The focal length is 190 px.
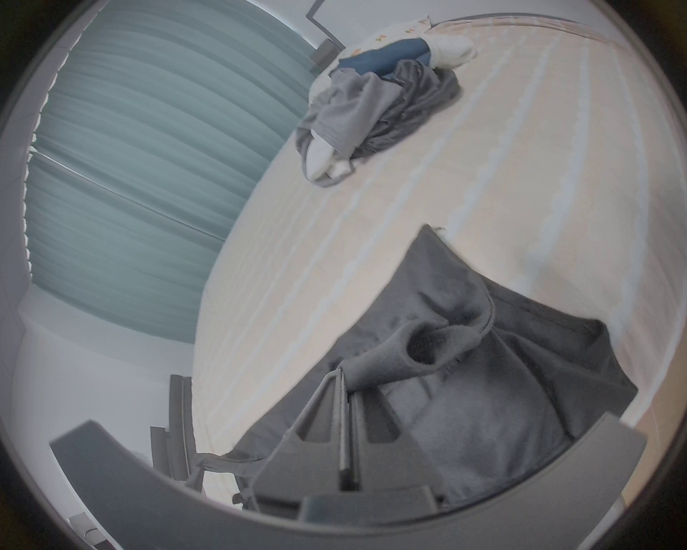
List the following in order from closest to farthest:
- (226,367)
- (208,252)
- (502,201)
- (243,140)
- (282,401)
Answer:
(502,201) → (282,401) → (226,367) → (243,140) → (208,252)

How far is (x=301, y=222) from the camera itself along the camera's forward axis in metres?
0.36

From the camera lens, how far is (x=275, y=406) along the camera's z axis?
9.37 inches

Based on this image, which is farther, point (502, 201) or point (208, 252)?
point (208, 252)

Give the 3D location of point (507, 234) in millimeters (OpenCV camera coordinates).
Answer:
(133, -34, 118)

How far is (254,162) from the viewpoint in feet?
3.94

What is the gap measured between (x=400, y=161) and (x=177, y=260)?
6.356ft

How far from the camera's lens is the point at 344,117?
0.722 ft

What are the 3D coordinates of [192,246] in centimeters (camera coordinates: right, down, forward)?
(-131.9, -25.7, 134.2)

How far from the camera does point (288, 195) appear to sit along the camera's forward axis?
0.49m

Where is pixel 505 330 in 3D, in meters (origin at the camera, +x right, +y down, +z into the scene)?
(0.111, 0.038, 0.099)

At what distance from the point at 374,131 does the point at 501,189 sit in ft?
0.67

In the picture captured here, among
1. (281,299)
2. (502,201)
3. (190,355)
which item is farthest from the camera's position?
(190,355)

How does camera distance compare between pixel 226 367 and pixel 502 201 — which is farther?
pixel 226 367

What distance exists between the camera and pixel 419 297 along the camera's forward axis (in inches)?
6.05

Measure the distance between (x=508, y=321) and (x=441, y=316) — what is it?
51 mm

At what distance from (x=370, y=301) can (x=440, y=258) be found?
0.268 feet

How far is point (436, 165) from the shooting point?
185 millimetres

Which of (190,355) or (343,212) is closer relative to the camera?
(343,212)

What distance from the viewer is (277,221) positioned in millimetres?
481

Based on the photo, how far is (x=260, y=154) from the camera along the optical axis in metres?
1.19

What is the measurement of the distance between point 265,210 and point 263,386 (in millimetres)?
571

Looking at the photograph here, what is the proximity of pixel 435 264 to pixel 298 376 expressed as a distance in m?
0.22
